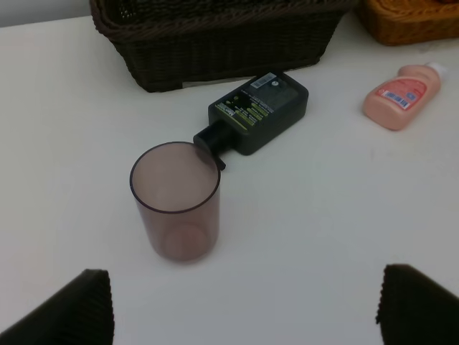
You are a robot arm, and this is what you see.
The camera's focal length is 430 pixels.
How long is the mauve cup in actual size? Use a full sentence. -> In the real world, the longest dimension of the mauve cup is about 4.1 in.
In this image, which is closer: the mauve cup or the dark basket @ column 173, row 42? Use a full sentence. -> In the comparison between the mauve cup and the dark basket @ column 173, row 42, the closer to the camera is the mauve cup.
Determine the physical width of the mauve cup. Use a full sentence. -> To fit around the mauve cup, the fingers should spread 2.5 in.
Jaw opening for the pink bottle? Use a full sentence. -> The pink bottle has a width of 1.8 in.
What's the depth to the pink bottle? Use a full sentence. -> As far as I can tell, the pink bottle is 18.7 in from the camera.
